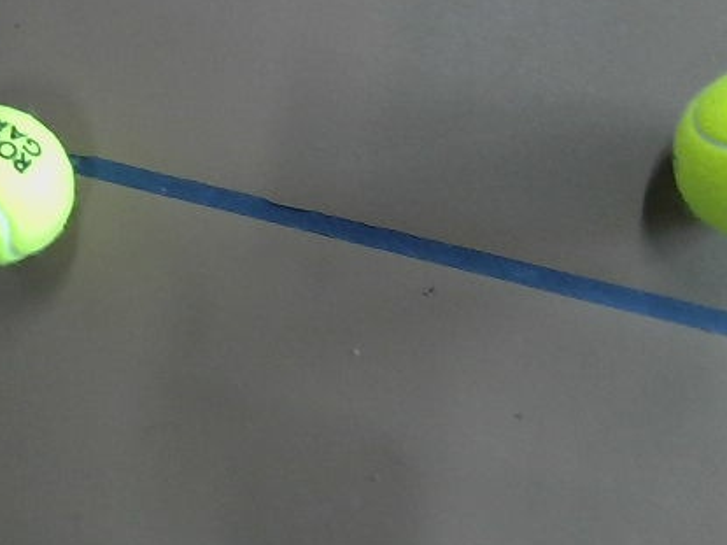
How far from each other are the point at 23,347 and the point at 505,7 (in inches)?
10.65

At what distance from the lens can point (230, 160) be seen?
37.1 cm

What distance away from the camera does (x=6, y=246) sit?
32.9cm

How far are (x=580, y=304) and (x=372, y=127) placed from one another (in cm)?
12.1

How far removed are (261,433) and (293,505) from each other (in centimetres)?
3.4

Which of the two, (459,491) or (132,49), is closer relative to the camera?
(459,491)

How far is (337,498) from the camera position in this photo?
1.173ft

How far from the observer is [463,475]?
354 mm

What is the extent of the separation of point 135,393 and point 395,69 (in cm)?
18.9

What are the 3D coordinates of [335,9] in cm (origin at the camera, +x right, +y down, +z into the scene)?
(-1.3, -12.2, 37.2)

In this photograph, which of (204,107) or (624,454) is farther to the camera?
(204,107)

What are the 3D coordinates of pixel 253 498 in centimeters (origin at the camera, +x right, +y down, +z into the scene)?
(-4.9, 10.0, 36.0)

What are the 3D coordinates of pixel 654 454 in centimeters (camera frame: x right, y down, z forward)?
(12.3, 7.7, 35.0)

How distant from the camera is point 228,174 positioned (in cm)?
37.0

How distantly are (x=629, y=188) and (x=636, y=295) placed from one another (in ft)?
0.15

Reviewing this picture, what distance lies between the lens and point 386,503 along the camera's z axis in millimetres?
356

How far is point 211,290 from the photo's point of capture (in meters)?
0.37

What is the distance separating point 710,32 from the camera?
35.9 cm

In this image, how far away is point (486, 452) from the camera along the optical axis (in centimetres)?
35.4

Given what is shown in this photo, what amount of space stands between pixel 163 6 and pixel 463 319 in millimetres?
203
